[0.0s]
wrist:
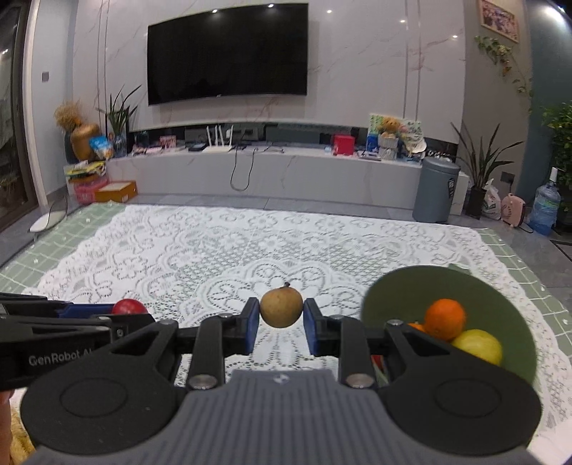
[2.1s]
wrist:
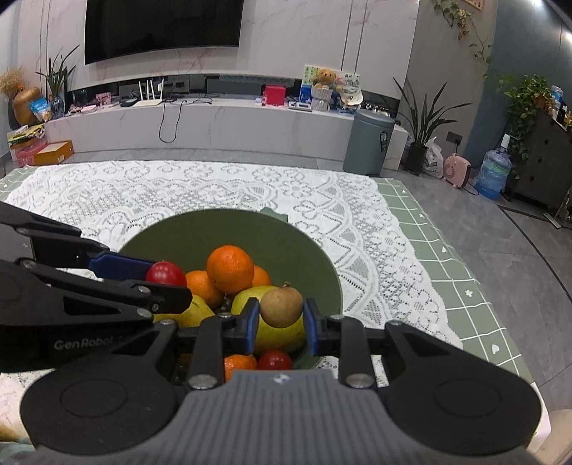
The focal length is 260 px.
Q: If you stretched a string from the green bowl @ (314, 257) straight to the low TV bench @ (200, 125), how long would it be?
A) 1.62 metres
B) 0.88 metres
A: A
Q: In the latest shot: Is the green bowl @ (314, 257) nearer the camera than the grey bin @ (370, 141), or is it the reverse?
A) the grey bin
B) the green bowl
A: B
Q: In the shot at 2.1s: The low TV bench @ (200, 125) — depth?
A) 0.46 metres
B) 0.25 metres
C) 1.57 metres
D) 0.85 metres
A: C
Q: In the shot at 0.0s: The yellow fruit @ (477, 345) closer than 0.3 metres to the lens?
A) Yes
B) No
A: A
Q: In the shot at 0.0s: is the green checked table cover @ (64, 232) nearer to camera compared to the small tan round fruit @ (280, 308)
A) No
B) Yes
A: A
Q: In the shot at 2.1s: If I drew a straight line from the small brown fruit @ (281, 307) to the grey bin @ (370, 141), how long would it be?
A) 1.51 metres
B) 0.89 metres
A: A
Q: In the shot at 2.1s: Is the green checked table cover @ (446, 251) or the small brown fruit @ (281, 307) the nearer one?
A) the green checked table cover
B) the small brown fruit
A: B
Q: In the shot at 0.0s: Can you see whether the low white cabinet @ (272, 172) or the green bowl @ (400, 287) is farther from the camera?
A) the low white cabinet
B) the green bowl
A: A
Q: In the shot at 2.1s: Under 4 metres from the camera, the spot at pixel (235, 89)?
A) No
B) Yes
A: B
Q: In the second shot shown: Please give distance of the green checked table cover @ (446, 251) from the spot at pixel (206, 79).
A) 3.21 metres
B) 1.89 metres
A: B
